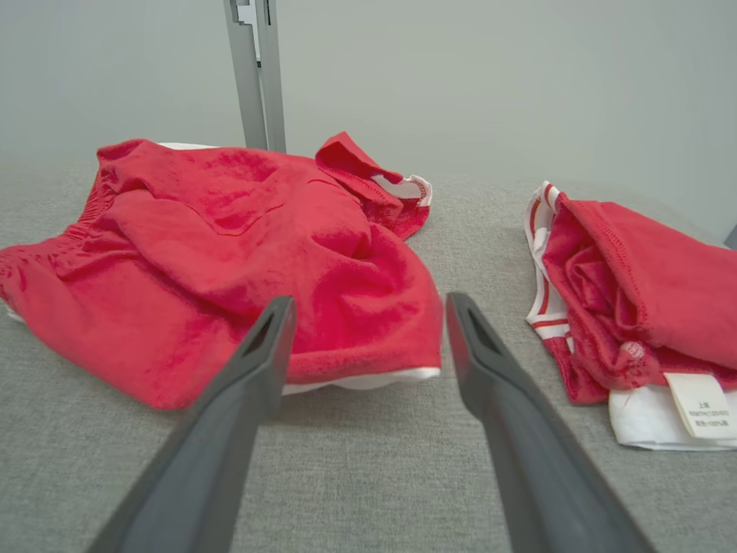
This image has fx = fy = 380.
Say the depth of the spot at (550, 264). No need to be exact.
0.24 metres.
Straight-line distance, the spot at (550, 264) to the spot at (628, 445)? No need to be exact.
0.11 metres.
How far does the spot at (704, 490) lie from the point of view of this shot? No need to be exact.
0.16 metres.
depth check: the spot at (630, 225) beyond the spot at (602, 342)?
Yes.
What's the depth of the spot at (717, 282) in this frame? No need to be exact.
0.21 metres.
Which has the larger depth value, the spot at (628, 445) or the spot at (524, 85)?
The spot at (524, 85).
